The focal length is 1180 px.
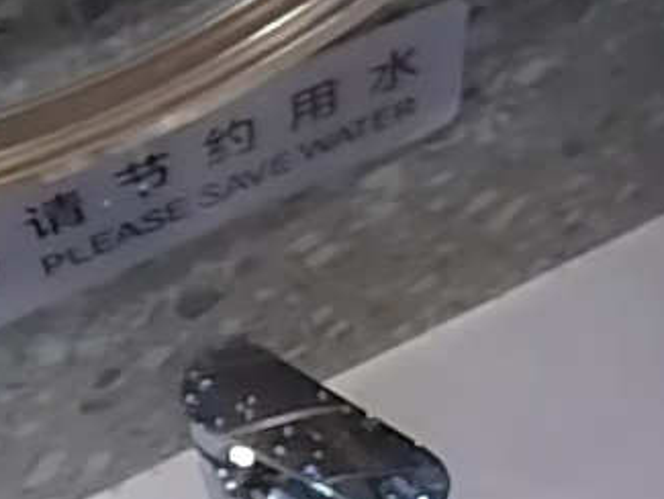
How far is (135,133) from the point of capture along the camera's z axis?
45.5cm

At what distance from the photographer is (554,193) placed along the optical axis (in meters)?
0.658

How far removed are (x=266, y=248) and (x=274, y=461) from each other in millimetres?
118

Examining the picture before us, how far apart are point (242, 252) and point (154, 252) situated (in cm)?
5.0

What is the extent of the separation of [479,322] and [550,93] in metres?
0.164

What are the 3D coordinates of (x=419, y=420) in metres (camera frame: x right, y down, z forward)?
(0.049, 0.096, 0.673)

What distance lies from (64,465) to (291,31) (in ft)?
0.952

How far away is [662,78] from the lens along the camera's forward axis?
0.633 metres

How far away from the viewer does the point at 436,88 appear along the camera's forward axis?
1.734 feet

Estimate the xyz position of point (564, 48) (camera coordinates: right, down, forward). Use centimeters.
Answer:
(11.0, -9.6, 56.4)

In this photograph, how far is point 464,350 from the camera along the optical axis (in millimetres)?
685

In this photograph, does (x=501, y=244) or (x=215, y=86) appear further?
(x=501, y=244)

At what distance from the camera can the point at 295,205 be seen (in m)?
0.543

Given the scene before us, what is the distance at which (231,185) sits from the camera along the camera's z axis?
507mm

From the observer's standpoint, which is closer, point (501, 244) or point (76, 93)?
point (76, 93)

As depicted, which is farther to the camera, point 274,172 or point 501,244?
point 501,244

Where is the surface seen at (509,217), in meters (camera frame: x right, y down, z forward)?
(0.097, -0.018, 0.654)

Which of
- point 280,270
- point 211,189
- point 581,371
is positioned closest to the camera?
point 211,189

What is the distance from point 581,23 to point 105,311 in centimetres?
25.8

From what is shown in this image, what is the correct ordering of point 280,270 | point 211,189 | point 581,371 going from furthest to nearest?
point 581,371 > point 280,270 > point 211,189

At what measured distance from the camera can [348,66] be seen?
0.488 metres

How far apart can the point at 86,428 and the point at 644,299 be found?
1.063 ft

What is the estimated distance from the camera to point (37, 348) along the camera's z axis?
0.529m
